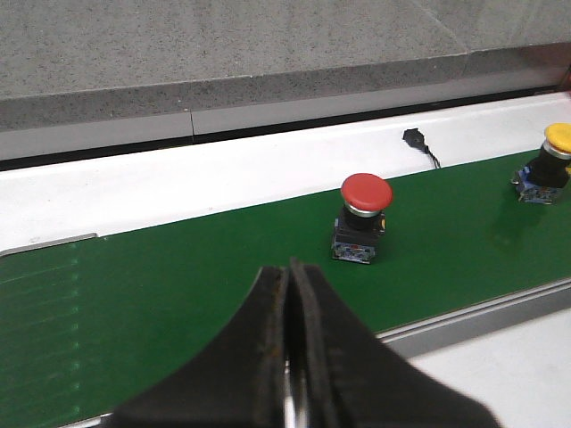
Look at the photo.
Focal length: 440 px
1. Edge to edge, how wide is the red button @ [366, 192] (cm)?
3.7 centimeters
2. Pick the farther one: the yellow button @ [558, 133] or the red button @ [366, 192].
the yellow button
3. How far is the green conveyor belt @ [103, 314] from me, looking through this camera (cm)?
32.7 centimeters
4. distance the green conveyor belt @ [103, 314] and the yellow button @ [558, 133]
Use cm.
39.8 centimeters
